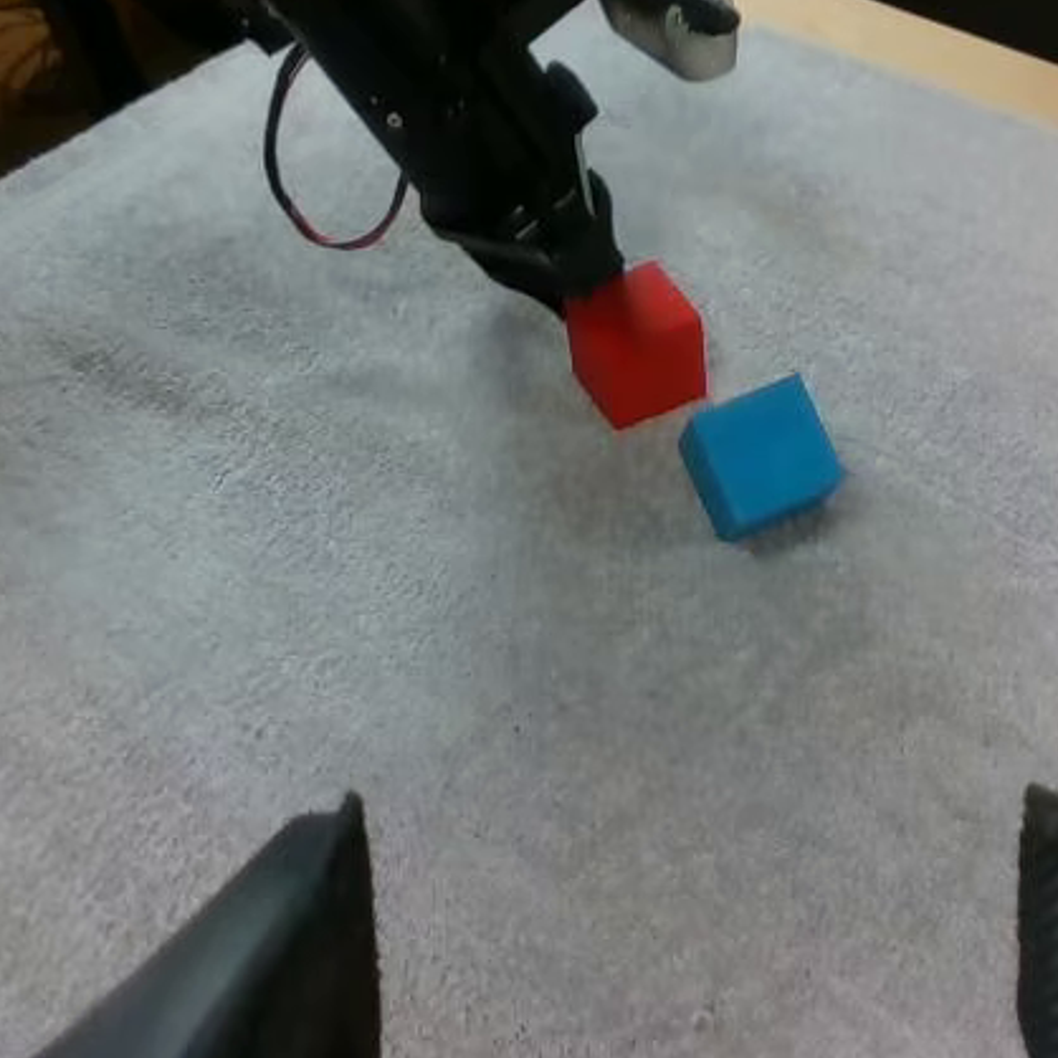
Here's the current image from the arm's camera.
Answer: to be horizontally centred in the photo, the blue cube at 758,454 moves left.
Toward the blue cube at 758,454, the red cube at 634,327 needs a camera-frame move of 4 cm right, 4 cm down and 1 cm back.
